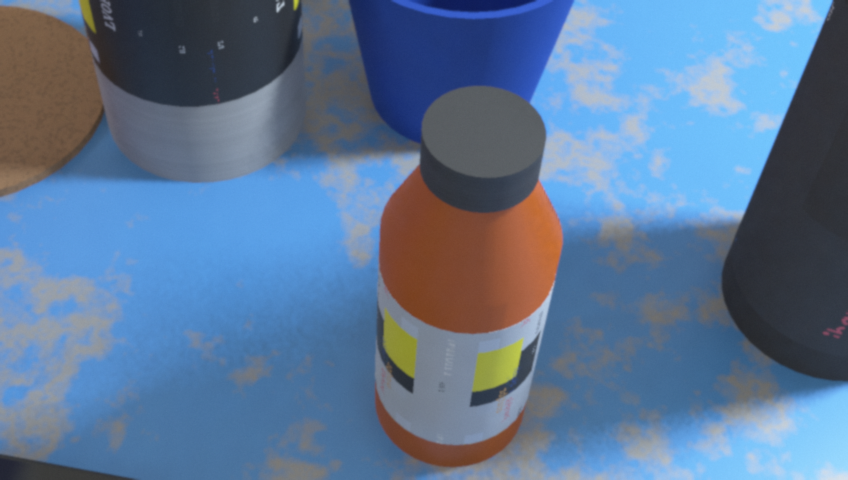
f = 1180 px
Q: What's the camera's distance to the bottle @ x=465, y=280?
A: Estimated at 11.6 inches.
Q: Which has the lower depth value, the point at x=110, y=220 or the point at x=441, y=412?
A: The closer one is the point at x=441, y=412.
Q: Determine the additional camera distance of the point at x=107, y=170 over the point at x=422, y=183.
A: It's 5.6 inches deeper.
Q: What distance separates the point at x=586, y=224 from the camera?
A: It's about 16.9 inches away.
Q: I need to know: is the point at x=495, y=400 nearer the camera than the point at x=559, y=12 is? (Y/N)
A: Y
Q: how far is it the bottle @ x=465, y=280 to the point at x=422, y=183
A: Best guess: 1.0 inches.
